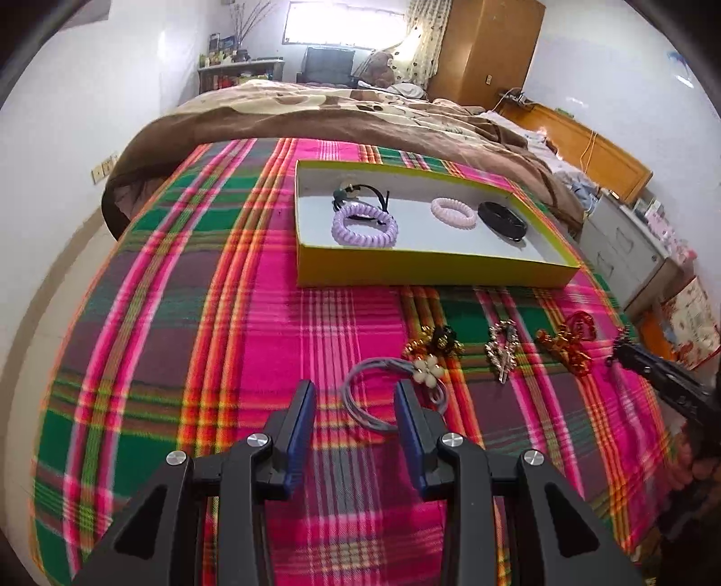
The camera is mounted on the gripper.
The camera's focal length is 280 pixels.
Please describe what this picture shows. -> The picture shows dark gripper fingers over a colourful plaid cloth on which several hair accessories lie beside a shallow box holding more of them, with a bed and bedroom furniture in the background.
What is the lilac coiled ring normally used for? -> It is normally used to tie back hair.
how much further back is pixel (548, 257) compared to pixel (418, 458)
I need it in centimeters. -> 18.9 cm
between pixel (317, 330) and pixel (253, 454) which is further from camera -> pixel (317, 330)
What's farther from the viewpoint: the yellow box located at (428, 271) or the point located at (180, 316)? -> the yellow box
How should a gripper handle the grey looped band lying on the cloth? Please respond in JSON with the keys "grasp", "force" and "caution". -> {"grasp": "Pinch the strands of the loop between the fingertips", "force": "light", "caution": "Avoid crushing the attached ornament or catching the cloth beneath"}
